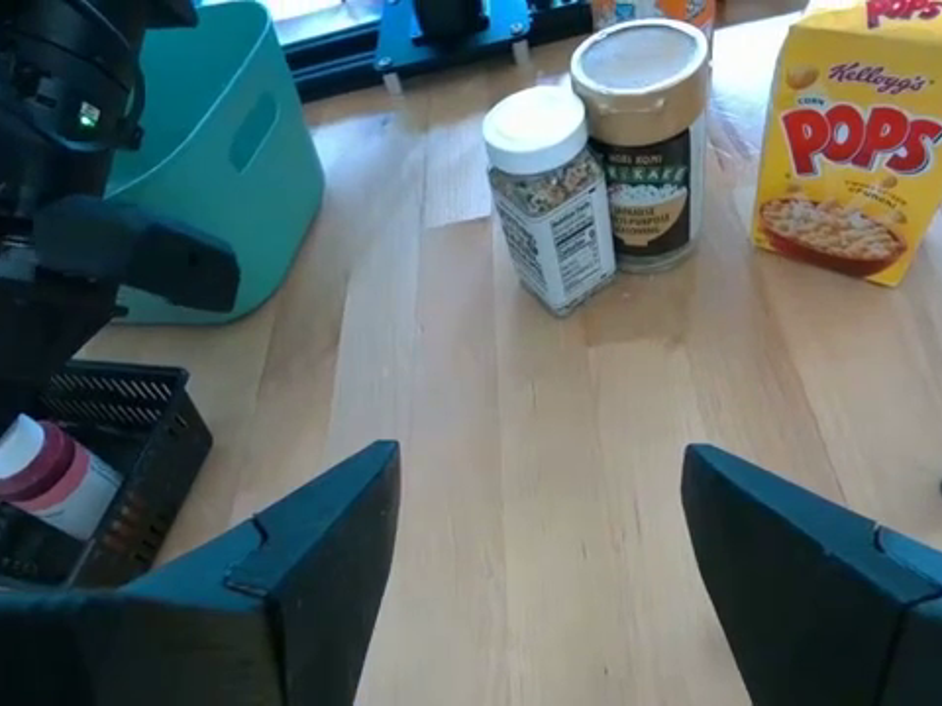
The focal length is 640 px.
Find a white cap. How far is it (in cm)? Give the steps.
Location: (534, 124)
Edge pixels: (484, 142), (583, 118)
Size in pixels = √((583 - 484)² + (142 - 118)²) = 102 px
Actual size ≈ 4.3 cm
Depth = focal length · actual size / size in pixels = 640 · 4.3 / 102 = 27.0 cm
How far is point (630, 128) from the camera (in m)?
0.271
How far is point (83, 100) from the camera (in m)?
0.243
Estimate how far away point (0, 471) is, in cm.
26.1
